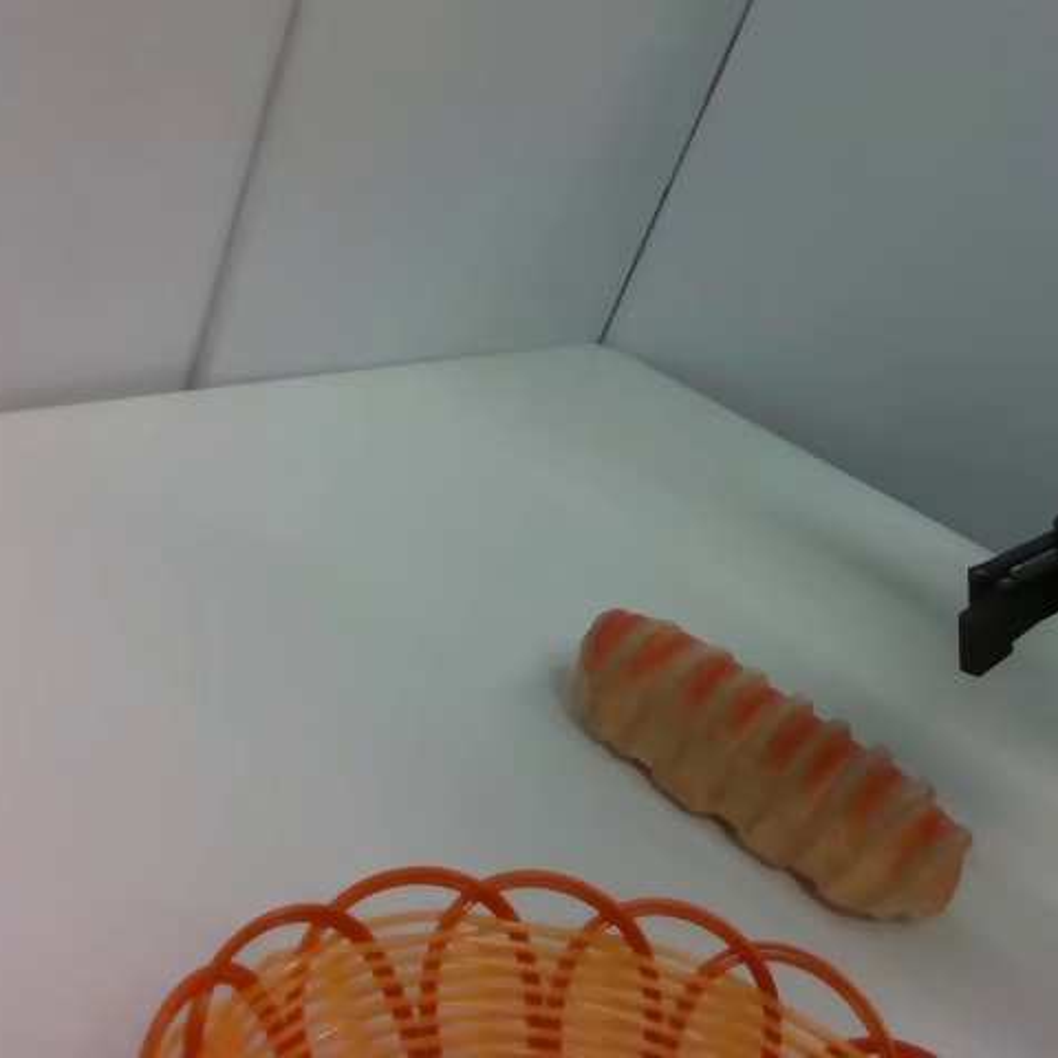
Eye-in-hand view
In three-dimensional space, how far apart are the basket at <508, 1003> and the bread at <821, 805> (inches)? 6.2 inches.
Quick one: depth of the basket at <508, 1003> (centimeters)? 30.3 centimeters.
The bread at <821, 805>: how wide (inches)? 1.9 inches.
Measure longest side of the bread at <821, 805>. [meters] 0.143 meters.
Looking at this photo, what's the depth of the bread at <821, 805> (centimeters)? 42.8 centimeters.
